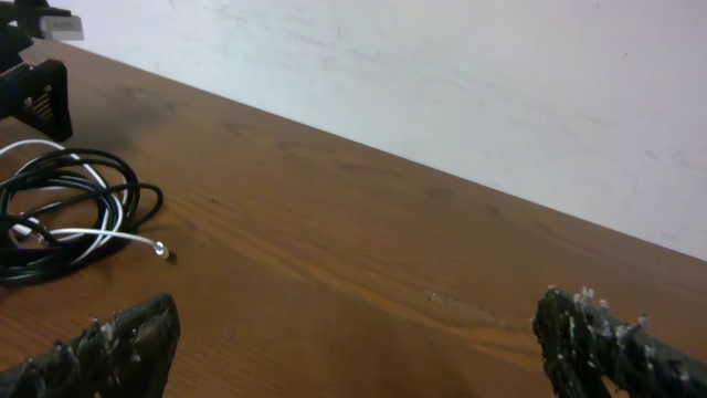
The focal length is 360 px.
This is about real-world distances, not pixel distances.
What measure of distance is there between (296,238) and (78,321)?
0.652 feet

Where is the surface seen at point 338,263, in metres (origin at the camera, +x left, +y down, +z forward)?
(0.012, 0.069, 0.374)

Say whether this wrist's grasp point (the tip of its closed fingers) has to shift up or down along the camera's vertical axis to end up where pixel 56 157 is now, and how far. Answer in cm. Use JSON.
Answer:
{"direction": "up", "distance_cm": 7.5}

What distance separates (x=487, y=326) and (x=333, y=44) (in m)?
0.48

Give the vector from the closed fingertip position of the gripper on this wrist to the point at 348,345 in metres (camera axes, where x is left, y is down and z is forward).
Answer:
(0.001, 0.087, 0.199)

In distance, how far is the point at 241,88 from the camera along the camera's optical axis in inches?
26.62

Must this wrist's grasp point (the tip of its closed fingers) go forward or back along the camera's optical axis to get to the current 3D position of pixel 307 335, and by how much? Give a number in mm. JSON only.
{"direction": "forward", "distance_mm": 197}

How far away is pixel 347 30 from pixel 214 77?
0.900ft

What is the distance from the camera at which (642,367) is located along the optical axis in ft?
0.20

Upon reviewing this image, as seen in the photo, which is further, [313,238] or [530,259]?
[530,259]

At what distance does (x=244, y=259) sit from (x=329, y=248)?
0.301ft

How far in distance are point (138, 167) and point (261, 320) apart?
0.26 meters

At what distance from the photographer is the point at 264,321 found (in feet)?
0.96

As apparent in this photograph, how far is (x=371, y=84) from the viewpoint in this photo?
610 millimetres

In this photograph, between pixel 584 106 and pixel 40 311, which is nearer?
pixel 40 311

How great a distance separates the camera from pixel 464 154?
62.1cm

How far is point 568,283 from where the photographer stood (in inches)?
17.56

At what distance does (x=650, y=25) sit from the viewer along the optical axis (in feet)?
1.58

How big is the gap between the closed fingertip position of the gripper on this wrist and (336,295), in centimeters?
24.8

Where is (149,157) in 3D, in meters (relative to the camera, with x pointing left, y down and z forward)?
(0.255, -0.051, 0.452)

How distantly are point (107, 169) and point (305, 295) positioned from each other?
276mm

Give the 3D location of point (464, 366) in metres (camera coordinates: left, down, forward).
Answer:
(-0.097, 0.144, 0.304)

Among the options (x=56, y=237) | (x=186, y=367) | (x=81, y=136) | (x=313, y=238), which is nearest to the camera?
(x=186, y=367)

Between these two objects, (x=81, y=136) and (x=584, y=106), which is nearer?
(x=81, y=136)

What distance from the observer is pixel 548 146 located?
58.0 cm

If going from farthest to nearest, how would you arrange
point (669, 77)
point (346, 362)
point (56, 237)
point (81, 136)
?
point (669, 77), point (81, 136), point (56, 237), point (346, 362)

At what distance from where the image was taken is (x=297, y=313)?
308 millimetres
